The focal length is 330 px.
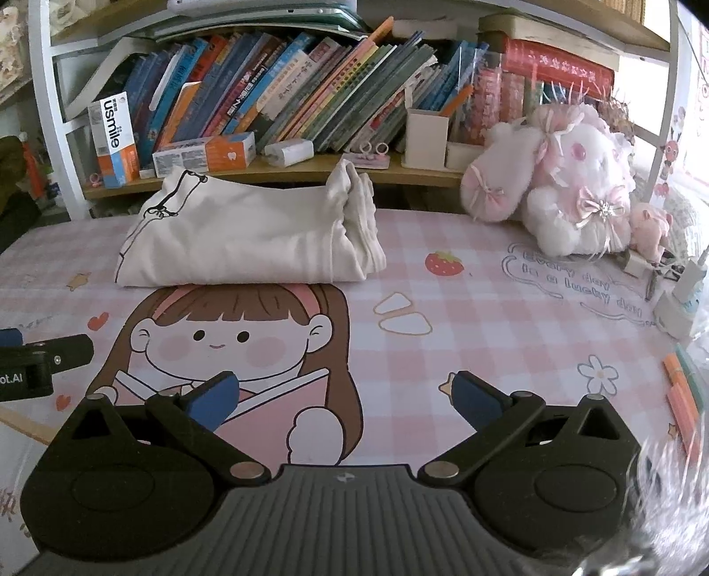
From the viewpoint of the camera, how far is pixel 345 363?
22.1 cm

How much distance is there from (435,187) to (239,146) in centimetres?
26.4

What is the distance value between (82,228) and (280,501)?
0.554 m

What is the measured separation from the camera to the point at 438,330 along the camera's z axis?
0.794 ft

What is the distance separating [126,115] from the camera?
1.189 feet

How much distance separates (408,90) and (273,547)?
0.467m

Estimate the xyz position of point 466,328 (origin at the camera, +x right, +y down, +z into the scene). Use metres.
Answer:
(0.096, 0.026, 0.243)

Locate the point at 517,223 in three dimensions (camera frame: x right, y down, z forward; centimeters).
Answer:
(22.2, -9.0, 37.3)

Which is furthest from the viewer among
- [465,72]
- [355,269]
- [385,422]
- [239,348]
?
[465,72]

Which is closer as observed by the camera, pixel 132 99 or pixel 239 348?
pixel 239 348

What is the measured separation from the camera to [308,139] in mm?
428

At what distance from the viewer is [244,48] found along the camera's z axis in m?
0.341

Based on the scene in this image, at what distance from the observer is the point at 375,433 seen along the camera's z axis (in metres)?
0.181

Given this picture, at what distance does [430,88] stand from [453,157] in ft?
0.340

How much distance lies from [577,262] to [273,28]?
475mm

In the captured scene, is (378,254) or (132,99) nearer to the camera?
(378,254)

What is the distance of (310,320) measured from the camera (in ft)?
0.825

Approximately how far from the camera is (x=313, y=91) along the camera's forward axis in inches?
15.26

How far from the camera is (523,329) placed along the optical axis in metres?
0.240

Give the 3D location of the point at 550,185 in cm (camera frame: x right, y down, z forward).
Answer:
(22.2, -11.6, 28.9)

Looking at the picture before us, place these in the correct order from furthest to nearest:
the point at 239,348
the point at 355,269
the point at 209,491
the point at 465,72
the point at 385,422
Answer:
1. the point at 465,72
2. the point at 355,269
3. the point at 239,348
4. the point at 385,422
5. the point at 209,491

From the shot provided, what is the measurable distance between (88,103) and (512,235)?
0.639 metres
